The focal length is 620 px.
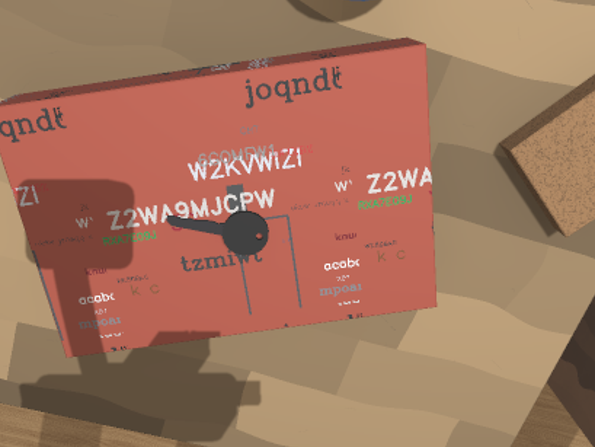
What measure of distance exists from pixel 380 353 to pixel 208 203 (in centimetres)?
17.8

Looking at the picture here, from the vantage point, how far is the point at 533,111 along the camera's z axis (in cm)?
38.4

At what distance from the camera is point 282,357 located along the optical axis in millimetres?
436

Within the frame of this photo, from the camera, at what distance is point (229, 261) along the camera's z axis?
358mm

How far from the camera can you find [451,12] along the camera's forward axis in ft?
1.185

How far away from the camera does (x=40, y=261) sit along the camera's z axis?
1.151 feet

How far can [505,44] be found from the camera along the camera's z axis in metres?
0.369

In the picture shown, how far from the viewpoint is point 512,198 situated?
403 mm

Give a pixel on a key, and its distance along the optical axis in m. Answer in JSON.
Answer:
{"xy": [232, 230], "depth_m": 0.348}

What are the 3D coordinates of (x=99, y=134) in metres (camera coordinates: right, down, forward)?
(-0.105, -0.047, 0.328)

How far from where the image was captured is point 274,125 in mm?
332

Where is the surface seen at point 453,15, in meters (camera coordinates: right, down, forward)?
(0.089, -0.118, 0.362)

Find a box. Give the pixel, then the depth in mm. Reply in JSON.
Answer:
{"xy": [214, 162], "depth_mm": 337}

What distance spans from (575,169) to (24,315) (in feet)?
1.203
